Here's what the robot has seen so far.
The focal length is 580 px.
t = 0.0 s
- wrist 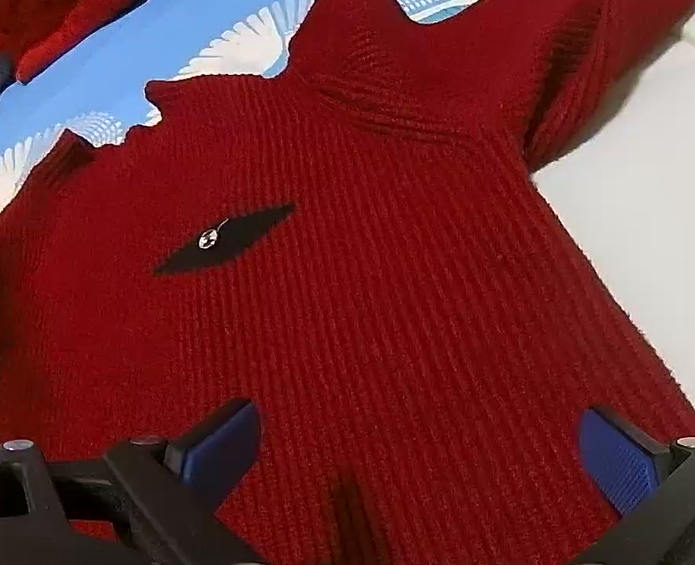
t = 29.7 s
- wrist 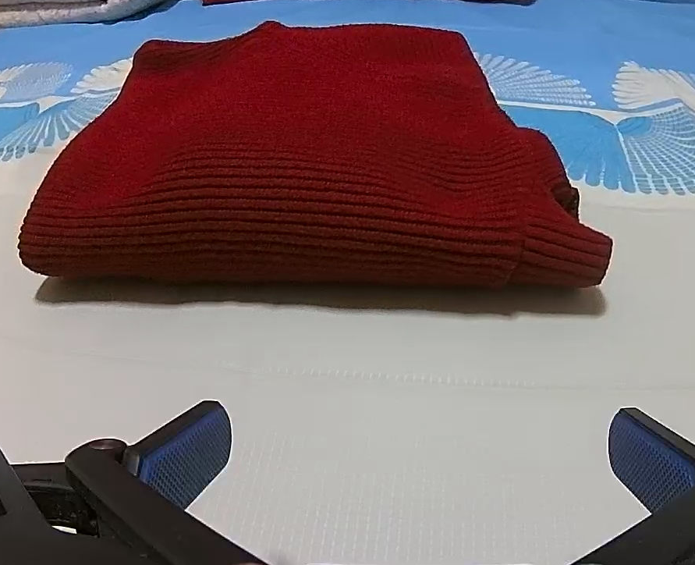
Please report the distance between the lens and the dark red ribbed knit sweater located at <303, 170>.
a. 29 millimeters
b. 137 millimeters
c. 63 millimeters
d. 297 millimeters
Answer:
d.
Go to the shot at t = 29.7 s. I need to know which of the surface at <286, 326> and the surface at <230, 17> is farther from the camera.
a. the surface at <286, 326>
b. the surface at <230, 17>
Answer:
b.
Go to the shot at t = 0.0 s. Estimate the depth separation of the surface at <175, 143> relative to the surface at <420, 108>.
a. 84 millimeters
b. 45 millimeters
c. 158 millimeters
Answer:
a.
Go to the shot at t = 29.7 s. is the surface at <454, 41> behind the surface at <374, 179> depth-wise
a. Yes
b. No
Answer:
a.
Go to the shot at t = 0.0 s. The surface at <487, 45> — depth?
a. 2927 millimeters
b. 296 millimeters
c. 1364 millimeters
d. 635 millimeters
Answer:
b.
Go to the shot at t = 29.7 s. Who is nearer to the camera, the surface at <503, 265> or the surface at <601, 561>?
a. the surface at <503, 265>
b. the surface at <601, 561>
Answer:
b.
